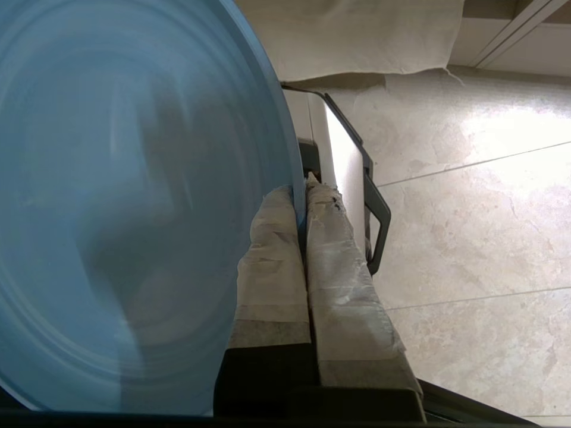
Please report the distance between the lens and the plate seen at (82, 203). I'd estimate 180mm.
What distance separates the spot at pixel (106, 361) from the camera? Roughly 176mm.
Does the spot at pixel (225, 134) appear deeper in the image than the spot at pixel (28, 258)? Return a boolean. False
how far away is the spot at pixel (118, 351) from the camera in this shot I'd estimate 178mm.
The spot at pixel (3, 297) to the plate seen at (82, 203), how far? 58mm
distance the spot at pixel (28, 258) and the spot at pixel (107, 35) Around 112mm.
